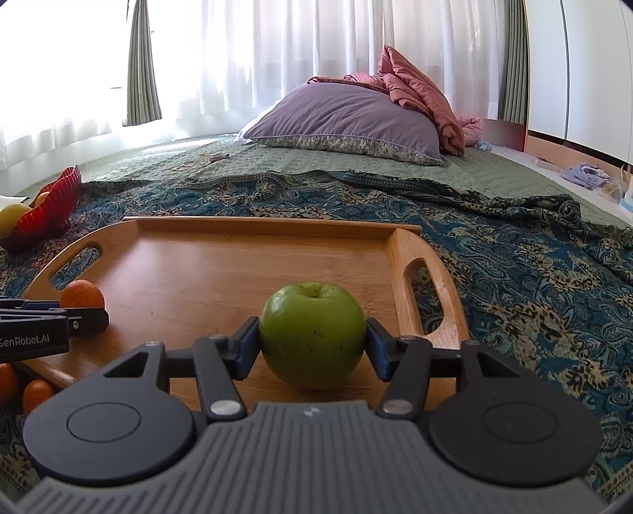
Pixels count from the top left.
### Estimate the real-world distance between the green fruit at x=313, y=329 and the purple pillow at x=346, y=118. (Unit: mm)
866 mm

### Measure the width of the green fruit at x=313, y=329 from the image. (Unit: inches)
1.7 in

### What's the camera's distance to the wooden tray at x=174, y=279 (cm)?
24.8 cm

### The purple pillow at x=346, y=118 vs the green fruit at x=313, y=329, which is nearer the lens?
The green fruit

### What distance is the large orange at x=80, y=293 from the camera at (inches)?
6.7 in

